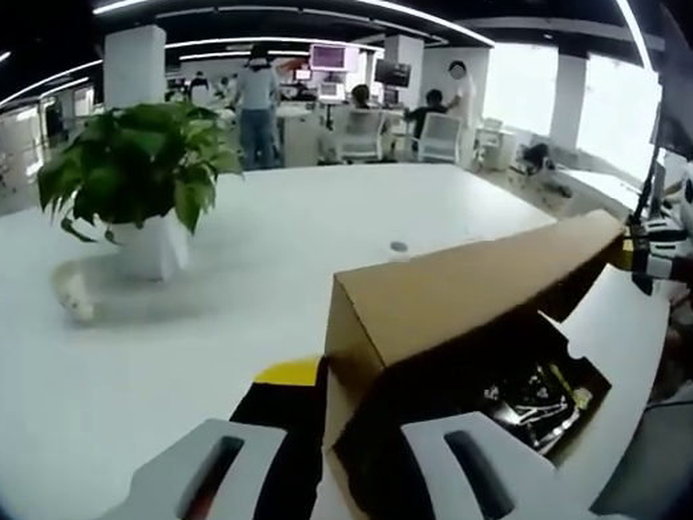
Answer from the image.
Does the spot at pixel [165, 19] appear closer to the camera than the spot at pixel [522, 79] in this picture? Write 1 for yes and 0 for no. -> 1
How far is the spot at pixel [397, 103] from where the picture was taken (m)? Tell me briefly. -> Roughly 3.76 metres from the viewpoint.
What is the direct line distance between the spot at pixel [257, 208] and the spot at pixel [168, 43] (m)? Answer in a sentence. -> They're about 6.40 metres apart.
Compare the depth of the spot at pixel [484, 56] and the spot at pixel [257, 208]. Which is farther? Answer in a sentence. -> It's the spot at pixel [484, 56].
